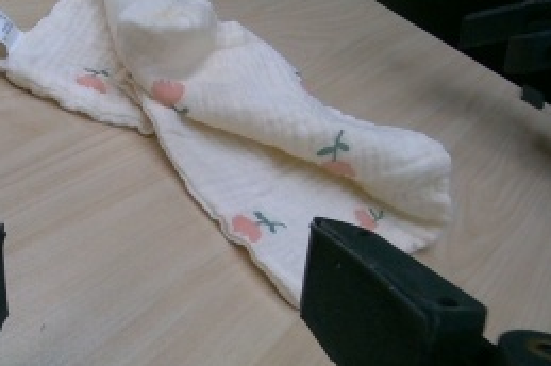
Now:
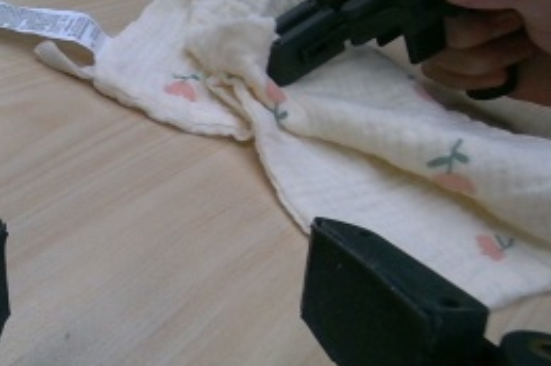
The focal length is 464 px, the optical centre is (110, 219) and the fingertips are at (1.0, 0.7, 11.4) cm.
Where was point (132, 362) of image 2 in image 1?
[102, 354]
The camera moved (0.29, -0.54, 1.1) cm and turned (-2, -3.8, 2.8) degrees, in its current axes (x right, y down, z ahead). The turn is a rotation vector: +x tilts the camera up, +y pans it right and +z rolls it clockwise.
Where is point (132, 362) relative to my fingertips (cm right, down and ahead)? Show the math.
In image 1: (102, 354)
Lens distortion: small
Corrected for the turn = (102, 354) rotated by (2, 3.8, -2.8) degrees = (139, 336)
Parallax in y = 336 - 362 = -26 px
Pixels from centre = 336 - 219 = 117 px
Depth = (focal length * move down - pixels from centre * move ahead) / parallax = (464 * (-0.54) - 117 * 1.1) / (-26) = (-250.56 - 128.7) / (-26) = -379.26 / (-26) = 14.6 cm
Right of the camera = (x - centre x) * depth / focal length = (132 - 110) * 14.6 / 464 = 0.7 cm
Down from the camera = (y - centre y) * depth / focal length = (362 - 219) * 14.6 / 464 = 4.5 cm
Offset = (right, down, depth) - fingertips = (0.7, 4.5, 14.6) - (1.0, 0.7, 11.4) = (-0.3, 3.8, 3.2) cm
Between the fingers? no
